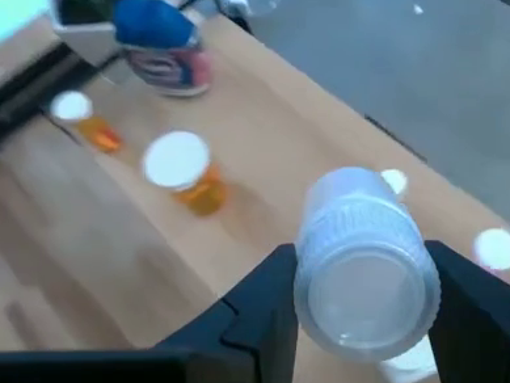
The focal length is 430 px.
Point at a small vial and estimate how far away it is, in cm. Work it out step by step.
Location: (71, 109)
Endpoints: (56, 96), (121, 144)
Size in the image = √((121 - 56)² + (144 - 96)²) = 81 px
Actual size ≈ 6.7 cm
Depth = focal length · actual size / size in the image = 430 · 6.7 / 81 = 35.6 cm
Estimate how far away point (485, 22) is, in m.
1.70
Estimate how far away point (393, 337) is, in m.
0.09
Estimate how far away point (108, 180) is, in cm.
55.5
